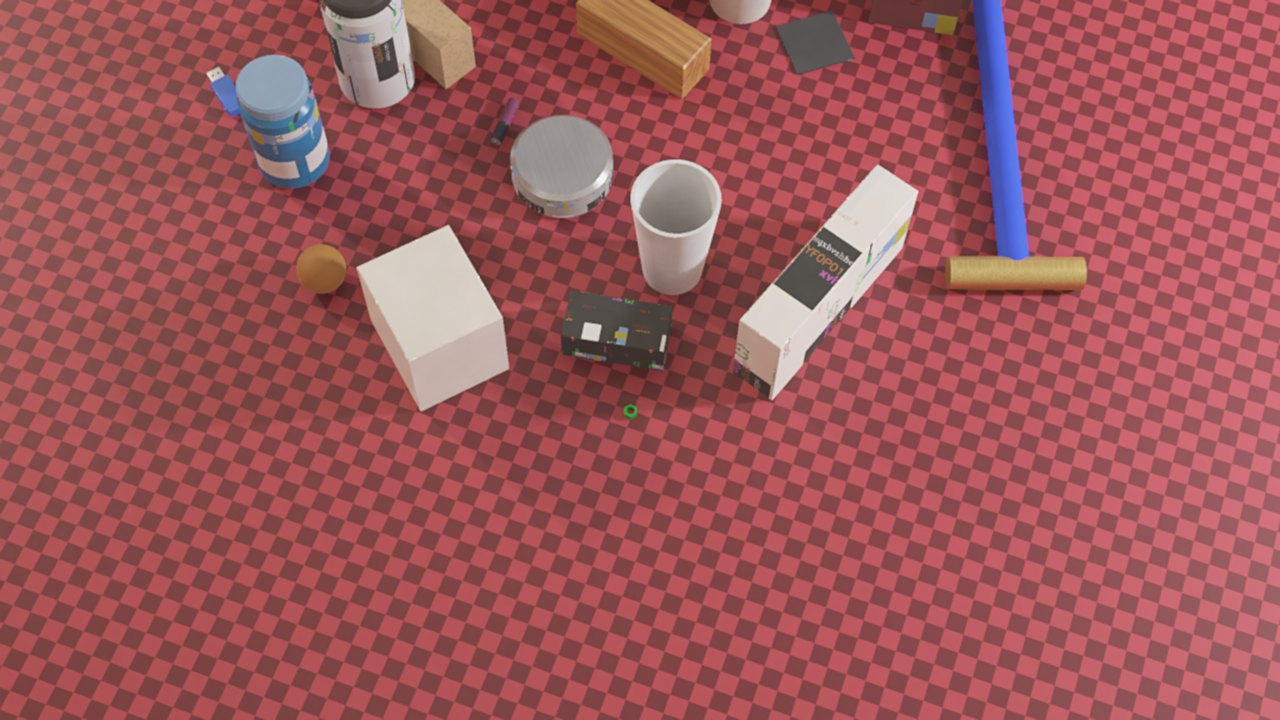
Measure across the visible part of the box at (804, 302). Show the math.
Actual span ≈ 20.0 cm
Opposite edges: (740, 377), (906, 184)
Apparent span = √((906 - 740)² + (377 - 184)²) = 255 px
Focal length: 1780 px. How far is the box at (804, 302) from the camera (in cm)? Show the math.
Distance from the camera = focal length · actual span / apparent span = 1780 · 20.0 / 255 = 139.6 cm
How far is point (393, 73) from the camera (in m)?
1.494
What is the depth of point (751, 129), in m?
1.529
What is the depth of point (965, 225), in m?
1.488
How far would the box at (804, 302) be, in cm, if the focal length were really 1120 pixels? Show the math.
Distance from the camera = focal length · actual span / apparent span = 1120 · 20.0 / 255 = 87.8 cm
